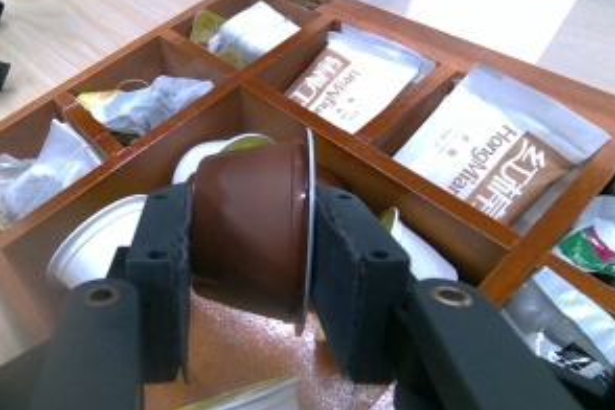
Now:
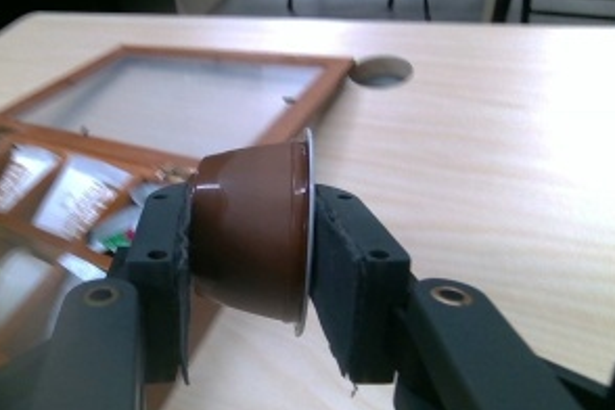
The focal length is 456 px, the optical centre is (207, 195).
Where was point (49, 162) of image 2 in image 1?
[405, 66]
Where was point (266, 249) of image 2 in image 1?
moved
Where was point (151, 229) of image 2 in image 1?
on the gripper
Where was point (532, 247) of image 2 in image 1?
out of view
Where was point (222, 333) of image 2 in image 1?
out of view
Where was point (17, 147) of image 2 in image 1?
[341, 28]
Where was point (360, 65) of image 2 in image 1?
out of view
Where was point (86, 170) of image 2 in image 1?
[495, 101]
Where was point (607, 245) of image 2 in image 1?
out of view
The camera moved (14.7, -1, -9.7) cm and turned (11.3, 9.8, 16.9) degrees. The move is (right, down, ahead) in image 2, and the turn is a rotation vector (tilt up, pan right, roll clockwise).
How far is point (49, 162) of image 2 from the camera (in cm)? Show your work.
In image 1: (405, 66)
Lens distortion: small
Without the rotation = (405, 66) rotated by (-11.3, -9.8, -16.9) degrees = (284, 126)
Shift in x = 284 - 49 = 235 px
Pixels from centre = 284 - 207 = 77 px
Depth = (focal length * move right - pixels from centre * move ahead) / shift = (456 * 14.7 - 77 * (-9.7)) / 235 = (6703.2 - (-746.9)) / 235 = 7450.1 / 235 = 31.7 cm
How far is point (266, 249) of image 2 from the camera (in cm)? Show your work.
In image 1: it moved, so can't triangulate
Depth: about 9.5 cm
